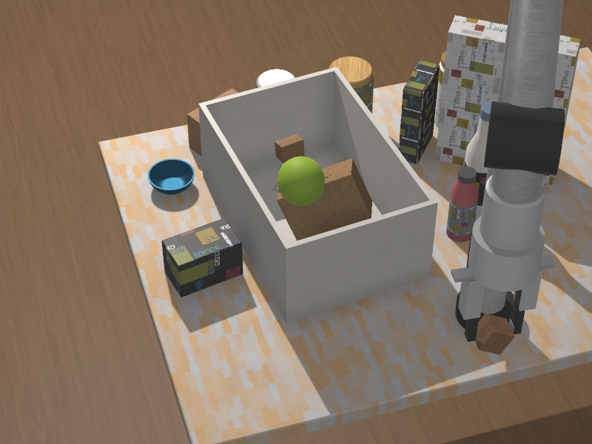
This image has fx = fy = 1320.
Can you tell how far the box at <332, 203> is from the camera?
The depth is 2.19 metres.
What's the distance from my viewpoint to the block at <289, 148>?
The depth is 2.22 metres.
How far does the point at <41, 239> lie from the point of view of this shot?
About 3.17 metres from the camera.
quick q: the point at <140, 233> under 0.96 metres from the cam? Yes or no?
no
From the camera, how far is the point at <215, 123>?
Roughly 2.22 metres from the viewpoint.
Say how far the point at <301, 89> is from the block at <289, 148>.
It comes to 0.15 metres.
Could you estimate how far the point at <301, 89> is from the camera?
I'd estimate 2.32 metres.
